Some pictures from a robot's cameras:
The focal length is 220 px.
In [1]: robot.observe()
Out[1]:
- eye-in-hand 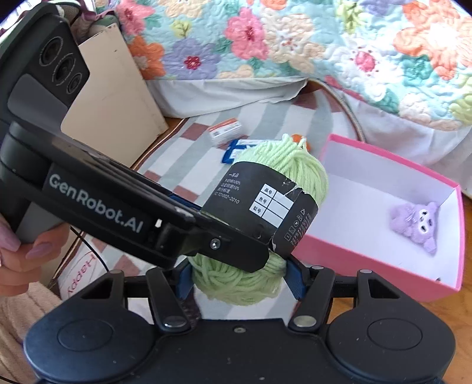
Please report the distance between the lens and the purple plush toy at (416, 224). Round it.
31 centimetres
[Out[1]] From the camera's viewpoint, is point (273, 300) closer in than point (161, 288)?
No
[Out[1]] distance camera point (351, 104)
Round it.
37 centimetres
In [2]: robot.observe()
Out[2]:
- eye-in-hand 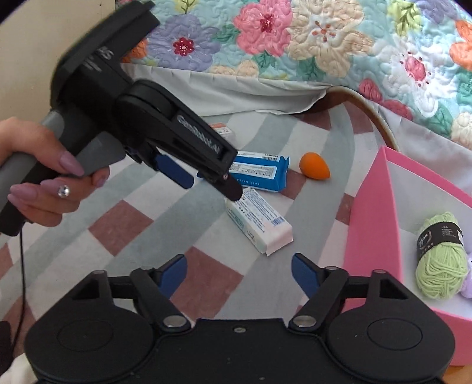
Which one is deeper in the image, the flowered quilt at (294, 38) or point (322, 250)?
The flowered quilt at (294, 38)
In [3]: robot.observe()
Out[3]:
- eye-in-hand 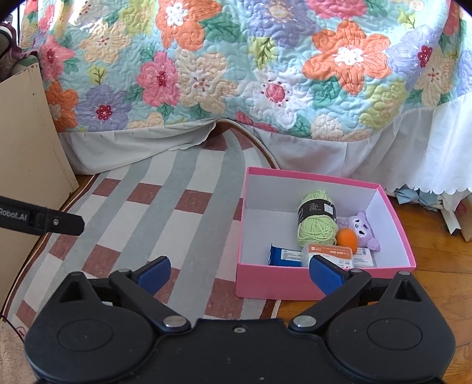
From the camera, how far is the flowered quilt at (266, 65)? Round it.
36 centimetres
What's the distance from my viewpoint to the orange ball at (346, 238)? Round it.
35 centimetres
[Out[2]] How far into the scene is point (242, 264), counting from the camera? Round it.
23 centimetres
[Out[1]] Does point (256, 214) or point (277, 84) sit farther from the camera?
Point (277, 84)
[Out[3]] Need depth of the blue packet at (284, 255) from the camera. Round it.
36 centimetres
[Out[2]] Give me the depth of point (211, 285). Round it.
21 centimetres
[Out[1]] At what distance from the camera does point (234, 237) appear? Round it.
10 centimetres
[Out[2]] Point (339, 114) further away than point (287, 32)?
Yes
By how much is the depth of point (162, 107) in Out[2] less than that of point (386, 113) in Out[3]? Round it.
20 centimetres
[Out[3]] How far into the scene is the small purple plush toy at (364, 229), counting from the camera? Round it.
39 centimetres
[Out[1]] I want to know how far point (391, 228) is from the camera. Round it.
34 centimetres
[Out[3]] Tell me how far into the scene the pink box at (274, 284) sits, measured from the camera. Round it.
29 centimetres
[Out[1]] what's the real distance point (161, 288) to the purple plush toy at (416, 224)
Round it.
42 centimetres
